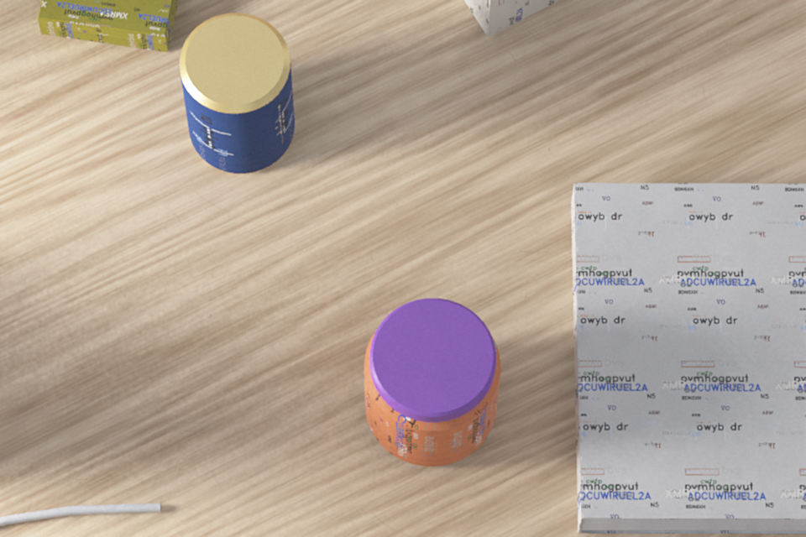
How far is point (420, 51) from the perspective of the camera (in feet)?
6.958

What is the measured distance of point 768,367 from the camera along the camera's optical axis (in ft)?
6.554

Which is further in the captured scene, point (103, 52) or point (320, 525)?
point (103, 52)

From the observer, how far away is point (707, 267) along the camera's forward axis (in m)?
2.024

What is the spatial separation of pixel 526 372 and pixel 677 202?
0.155 meters

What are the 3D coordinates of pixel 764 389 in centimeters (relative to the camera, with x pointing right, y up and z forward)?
(24.0, -8.1, 199.2)

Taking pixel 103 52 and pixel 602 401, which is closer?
pixel 602 401

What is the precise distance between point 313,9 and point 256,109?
0.551 feet

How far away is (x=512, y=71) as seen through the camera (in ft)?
6.940

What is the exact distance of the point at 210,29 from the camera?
2.004 metres

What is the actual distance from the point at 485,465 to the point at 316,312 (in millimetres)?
158

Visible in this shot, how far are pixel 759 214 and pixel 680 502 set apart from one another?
0.213m

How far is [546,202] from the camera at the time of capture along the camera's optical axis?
6.819ft

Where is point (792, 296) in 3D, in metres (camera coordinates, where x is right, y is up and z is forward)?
(0.262, -0.019, 2.017)

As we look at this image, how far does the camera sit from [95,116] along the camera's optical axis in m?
2.101

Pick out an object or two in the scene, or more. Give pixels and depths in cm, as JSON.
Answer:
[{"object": "jar", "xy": [431, 382], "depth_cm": 192.3}]

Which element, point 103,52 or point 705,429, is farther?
point 103,52

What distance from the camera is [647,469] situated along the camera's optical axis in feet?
6.467
